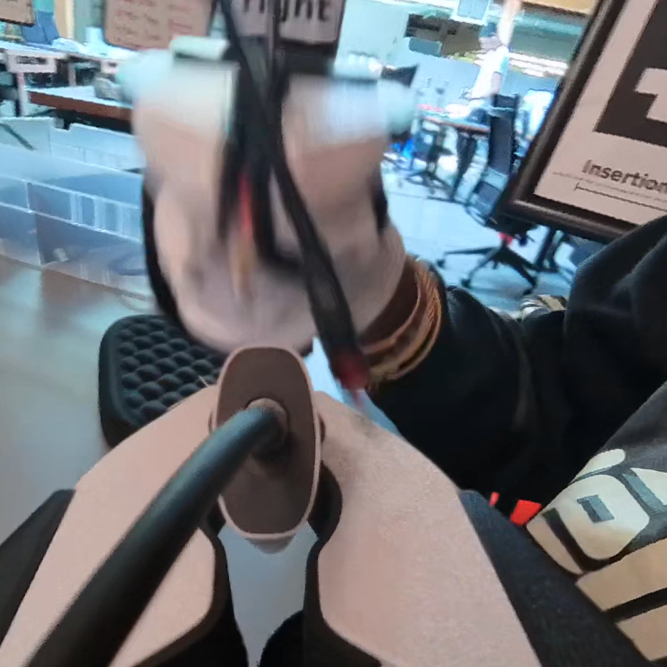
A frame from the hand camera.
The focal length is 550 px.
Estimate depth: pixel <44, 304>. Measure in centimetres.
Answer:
43.6cm.
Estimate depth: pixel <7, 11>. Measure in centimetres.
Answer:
130.7cm.
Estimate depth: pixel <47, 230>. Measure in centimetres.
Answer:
48.7cm.
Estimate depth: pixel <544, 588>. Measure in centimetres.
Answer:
7.4cm.
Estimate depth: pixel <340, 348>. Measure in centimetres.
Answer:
13.9cm.
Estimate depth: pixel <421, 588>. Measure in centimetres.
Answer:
7.2cm.
